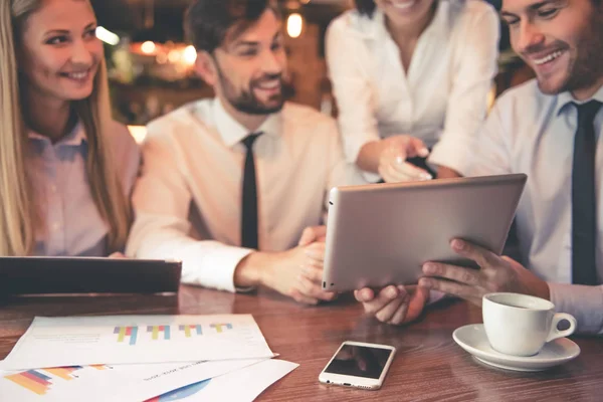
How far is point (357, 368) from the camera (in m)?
0.856
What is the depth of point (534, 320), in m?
0.866
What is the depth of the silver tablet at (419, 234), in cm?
98.2
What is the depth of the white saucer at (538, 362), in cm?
88.4
